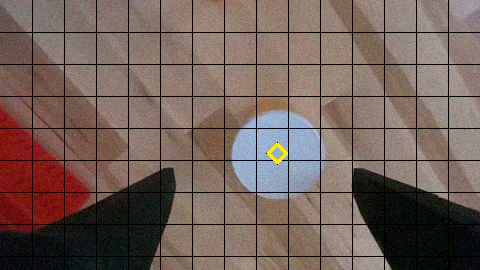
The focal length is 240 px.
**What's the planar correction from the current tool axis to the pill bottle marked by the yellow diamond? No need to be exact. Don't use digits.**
Right: six millimetres / up: seven millimetres

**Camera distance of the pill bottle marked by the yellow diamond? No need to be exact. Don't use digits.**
One hundred fifteen millimetres

